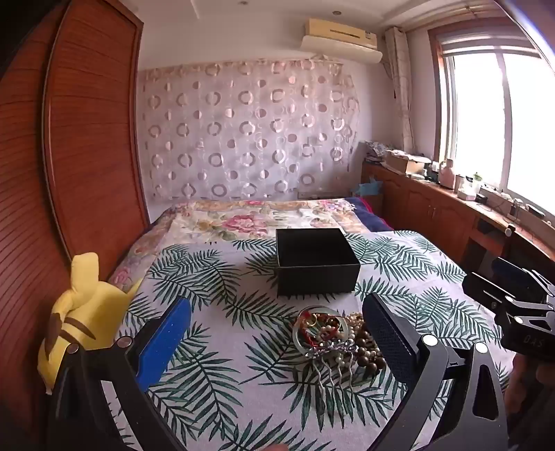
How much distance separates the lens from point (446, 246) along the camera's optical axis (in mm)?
1163

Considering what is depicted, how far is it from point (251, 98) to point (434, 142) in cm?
183.6

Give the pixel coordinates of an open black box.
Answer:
(316, 260)

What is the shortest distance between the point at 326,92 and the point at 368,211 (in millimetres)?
1372

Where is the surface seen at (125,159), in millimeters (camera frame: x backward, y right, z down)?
(-927, -858, -437)

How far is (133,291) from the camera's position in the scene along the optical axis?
1.902 feet

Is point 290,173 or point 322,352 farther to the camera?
point 290,173

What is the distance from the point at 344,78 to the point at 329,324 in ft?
7.89

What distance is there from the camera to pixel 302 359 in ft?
0.74

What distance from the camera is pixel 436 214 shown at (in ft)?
4.08

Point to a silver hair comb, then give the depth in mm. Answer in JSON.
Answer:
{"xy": [332, 348], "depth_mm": 220}

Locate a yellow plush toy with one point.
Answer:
(78, 319)

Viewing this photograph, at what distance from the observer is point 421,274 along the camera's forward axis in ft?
1.17

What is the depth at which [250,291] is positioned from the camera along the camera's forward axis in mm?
339

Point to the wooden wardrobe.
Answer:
[69,156]

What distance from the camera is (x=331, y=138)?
6.636 feet

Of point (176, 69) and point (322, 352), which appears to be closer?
point (322, 352)

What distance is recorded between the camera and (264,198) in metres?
2.25

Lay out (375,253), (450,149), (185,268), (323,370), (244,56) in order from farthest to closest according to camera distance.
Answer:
(244,56) → (450,149) → (375,253) → (185,268) → (323,370)

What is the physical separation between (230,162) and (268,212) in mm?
938

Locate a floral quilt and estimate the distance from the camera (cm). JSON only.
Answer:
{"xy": [257, 217], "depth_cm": 134.1}

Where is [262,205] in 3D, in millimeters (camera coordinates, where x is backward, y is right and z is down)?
(-1490, -102, -218)
